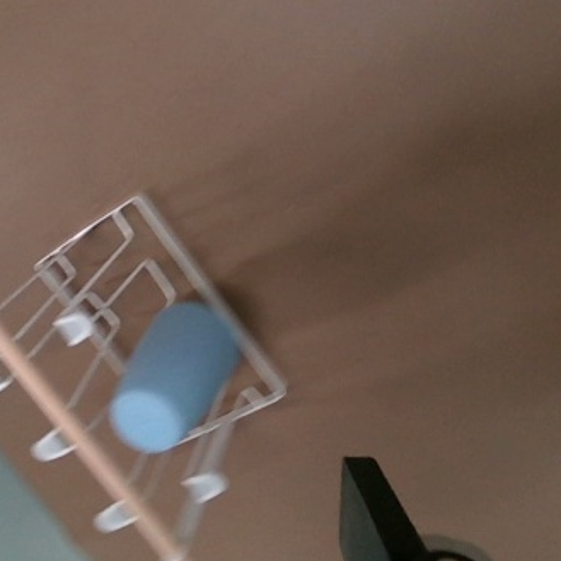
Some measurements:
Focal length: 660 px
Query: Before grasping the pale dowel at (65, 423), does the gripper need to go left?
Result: yes
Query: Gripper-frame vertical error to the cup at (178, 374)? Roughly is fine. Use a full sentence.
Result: For the arm to point straight at the cup at (178, 374), its up/down shift in the end effector's frame is 8 cm down.
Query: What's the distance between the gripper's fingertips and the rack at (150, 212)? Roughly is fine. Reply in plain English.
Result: Straight-line range from the fingertips to the rack at (150, 212): 41 cm.
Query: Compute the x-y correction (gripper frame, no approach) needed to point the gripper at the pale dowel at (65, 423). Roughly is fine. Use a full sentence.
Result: To center the pale dowel at (65, 423) on the tool axis, the gripper moves 8 cm to the left and 10 cm down.
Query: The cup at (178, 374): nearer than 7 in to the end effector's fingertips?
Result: no
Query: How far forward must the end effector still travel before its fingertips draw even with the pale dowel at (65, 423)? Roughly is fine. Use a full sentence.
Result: The approach depth from the fingertips to the pale dowel at (65, 423) is about 28 cm.
